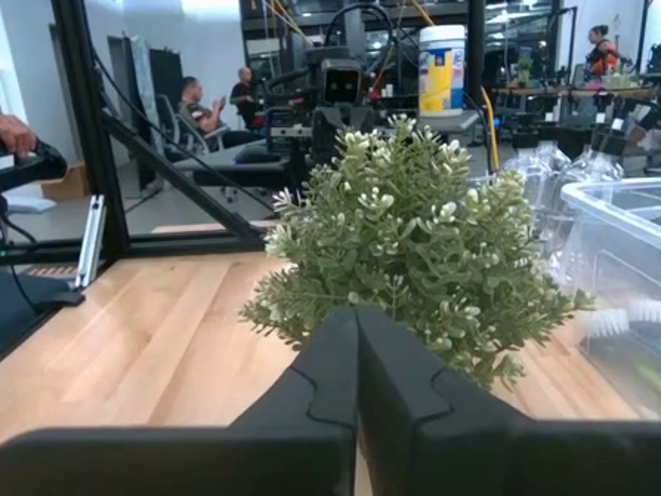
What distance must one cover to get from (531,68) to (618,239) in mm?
5527

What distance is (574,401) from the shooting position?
0.386 meters

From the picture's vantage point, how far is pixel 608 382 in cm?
40.8

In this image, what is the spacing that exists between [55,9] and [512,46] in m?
5.393

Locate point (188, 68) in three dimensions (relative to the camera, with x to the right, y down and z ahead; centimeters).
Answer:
(-166.1, -208.9, 549.6)

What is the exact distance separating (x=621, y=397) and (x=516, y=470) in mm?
422

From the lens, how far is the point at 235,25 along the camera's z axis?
5435 millimetres

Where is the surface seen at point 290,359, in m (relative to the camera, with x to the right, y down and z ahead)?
(-0.039, 0.107, 0.463)

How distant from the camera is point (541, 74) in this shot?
5.165 m

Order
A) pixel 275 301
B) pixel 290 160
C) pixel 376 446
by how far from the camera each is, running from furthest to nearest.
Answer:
1. pixel 290 160
2. pixel 275 301
3. pixel 376 446

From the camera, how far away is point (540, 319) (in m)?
0.247

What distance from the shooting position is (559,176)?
22.77 inches

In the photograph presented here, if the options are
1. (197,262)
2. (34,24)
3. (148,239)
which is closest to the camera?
(197,262)

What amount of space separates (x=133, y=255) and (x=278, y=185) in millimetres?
491

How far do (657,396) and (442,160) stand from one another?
0.255 meters

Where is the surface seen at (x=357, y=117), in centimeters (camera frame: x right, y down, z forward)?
(3.1, -15.4, 56.9)

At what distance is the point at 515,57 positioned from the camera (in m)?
5.195

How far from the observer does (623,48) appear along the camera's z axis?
4.816 m

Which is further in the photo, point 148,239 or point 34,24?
point 34,24

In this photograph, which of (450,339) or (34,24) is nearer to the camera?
(450,339)

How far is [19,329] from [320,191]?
0.487 m

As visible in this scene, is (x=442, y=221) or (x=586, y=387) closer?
(x=442, y=221)

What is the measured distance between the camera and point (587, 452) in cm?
3.6
